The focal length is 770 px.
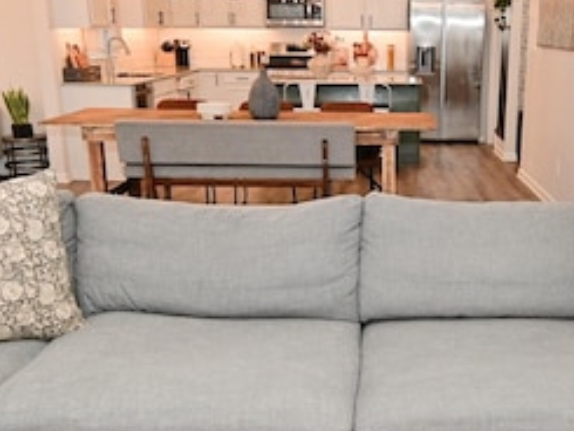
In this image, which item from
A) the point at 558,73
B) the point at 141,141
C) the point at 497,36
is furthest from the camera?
the point at 497,36

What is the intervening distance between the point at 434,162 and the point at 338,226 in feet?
19.5

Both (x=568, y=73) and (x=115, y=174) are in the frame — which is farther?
(x=115, y=174)

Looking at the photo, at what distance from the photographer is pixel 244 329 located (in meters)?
2.41

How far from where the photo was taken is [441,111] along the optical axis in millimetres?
9538

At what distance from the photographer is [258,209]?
263 centimetres

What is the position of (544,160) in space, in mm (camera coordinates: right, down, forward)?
(2158, -460, 6271)

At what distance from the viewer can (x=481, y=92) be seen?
31.2 feet

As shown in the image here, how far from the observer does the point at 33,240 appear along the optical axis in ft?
7.95

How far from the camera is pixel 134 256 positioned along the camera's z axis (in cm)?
260

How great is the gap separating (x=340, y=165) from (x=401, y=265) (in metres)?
2.16

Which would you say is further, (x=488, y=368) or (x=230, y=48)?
(x=230, y=48)

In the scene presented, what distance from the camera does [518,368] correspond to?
6.61ft

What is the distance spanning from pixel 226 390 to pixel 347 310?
2.07ft

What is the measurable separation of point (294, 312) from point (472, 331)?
1.89 ft

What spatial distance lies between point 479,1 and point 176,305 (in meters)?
7.84

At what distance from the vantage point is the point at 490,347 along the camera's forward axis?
2.17 meters

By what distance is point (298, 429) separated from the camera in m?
1.92

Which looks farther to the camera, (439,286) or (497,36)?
(497,36)

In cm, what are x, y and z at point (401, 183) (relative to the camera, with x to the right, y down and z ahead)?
(108, -29, 712)

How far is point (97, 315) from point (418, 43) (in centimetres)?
773

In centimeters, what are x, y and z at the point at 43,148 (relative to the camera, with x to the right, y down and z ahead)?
(-213, -57, 739)

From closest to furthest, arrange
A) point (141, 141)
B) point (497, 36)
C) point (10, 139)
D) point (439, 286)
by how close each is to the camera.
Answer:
point (439, 286)
point (141, 141)
point (10, 139)
point (497, 36)
